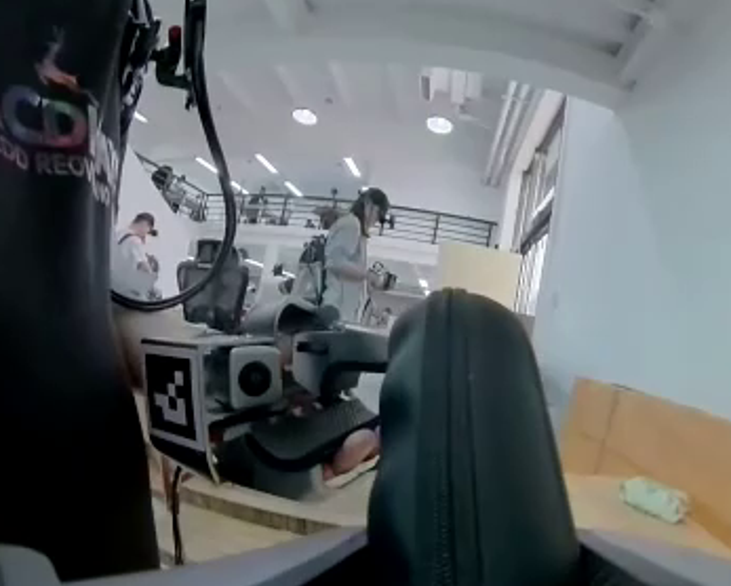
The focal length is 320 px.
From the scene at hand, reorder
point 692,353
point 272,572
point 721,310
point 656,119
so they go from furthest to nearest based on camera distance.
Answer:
point 656,119
point 692,353
point 721,310
point 272,572

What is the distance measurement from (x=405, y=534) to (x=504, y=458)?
36mm

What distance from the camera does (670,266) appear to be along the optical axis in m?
0.96

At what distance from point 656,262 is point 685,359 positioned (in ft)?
1.97

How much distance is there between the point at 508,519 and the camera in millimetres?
64

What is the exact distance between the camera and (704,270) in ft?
2.38

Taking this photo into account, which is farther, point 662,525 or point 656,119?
point 656,119

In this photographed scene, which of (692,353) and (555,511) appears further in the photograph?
(692,353)

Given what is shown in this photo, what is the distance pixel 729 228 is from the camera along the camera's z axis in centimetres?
63.7

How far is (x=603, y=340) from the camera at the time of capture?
1.35 metres

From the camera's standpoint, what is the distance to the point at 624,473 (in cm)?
70.9

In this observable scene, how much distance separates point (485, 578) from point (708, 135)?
1825 millimetres

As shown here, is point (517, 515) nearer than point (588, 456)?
Yes

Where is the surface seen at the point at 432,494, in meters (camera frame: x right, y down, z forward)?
(0.015, 0.054, 0.073)

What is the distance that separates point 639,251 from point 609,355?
22.99 inches

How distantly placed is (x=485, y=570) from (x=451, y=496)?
22 mm

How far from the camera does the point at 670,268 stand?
95.1 cm

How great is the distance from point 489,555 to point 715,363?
109.1cm

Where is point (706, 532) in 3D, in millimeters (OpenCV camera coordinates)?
(734, 515, 298)

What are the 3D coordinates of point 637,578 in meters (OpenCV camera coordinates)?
(0.058, 0.065, 0.035)

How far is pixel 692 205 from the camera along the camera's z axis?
0.90m

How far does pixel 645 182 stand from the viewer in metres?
1.40

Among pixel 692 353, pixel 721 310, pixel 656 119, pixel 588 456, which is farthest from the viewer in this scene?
pixel 656 119
